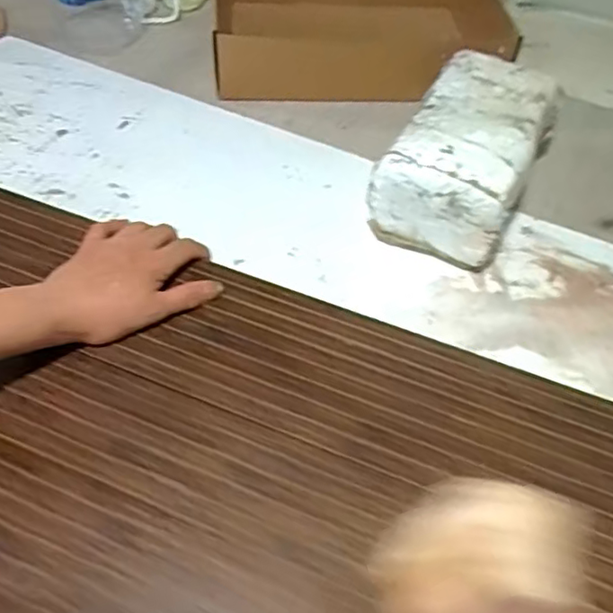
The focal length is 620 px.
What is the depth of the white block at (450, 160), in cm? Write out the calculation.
Opposite edges: (505, 60), (412, 250)
True span ≈ 20.9 cm
Span in pixels = √((505 − 412)² + (250 − 60)²) = 212 px
Depth = focal length × true span ÷ span in pixels = 620 × 20.9 ÷ 212 = 61.1 cm
